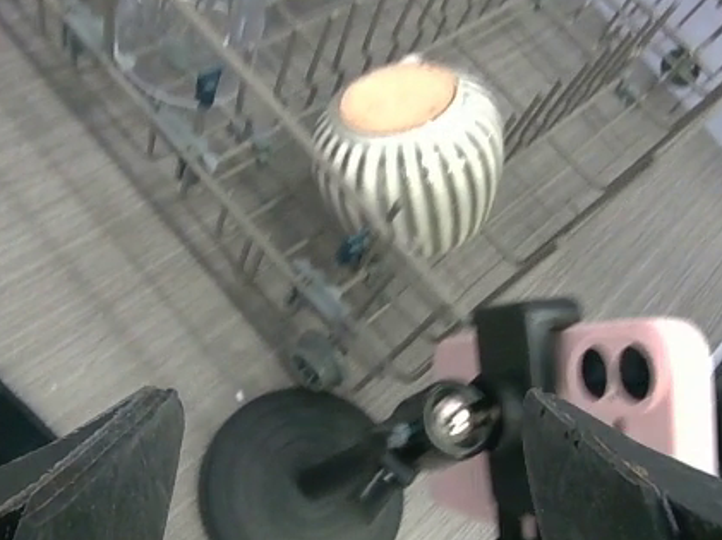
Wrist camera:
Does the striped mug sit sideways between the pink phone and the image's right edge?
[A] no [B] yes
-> A
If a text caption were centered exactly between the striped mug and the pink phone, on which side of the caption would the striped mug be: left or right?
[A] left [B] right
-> A
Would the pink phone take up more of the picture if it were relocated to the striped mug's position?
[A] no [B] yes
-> A
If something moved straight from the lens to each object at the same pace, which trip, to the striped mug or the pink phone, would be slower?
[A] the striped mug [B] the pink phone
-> A
